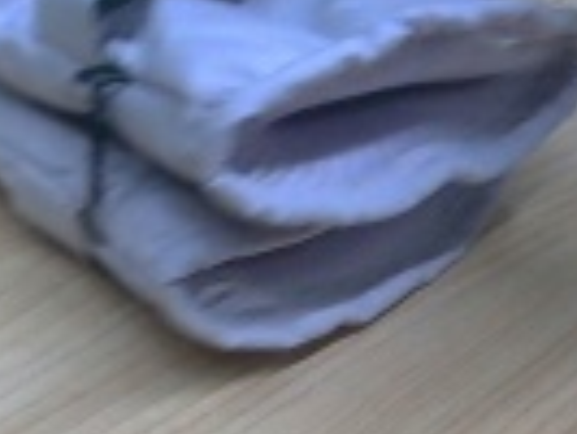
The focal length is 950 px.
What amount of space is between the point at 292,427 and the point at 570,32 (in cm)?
10.7

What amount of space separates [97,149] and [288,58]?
4.8 centimetres

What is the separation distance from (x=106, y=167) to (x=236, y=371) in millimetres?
51

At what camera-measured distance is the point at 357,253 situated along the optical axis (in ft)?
0.68

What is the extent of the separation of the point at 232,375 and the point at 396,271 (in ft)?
0.16

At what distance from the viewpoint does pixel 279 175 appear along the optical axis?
180 mm

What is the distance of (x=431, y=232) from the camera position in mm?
224

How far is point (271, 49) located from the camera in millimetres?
182

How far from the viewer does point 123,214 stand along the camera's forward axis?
192 mm

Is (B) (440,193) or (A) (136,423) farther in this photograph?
(B) (440,193)

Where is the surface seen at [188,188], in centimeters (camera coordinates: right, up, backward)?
(-2.0, 0.5, -18.6)

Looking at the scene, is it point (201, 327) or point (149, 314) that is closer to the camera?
point (201, 327)

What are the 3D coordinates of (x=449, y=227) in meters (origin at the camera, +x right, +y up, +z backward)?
(0.037, -0.003, -0.230)

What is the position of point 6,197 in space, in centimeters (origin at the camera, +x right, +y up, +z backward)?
(-7.6, 0.5, -24.8)

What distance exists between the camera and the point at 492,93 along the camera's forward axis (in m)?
0.22

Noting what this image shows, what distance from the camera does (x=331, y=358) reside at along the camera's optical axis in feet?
0.66

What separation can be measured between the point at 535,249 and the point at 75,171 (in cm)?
11.5

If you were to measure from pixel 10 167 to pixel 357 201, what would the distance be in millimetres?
89

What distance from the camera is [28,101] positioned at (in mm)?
226

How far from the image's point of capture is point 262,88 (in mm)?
170
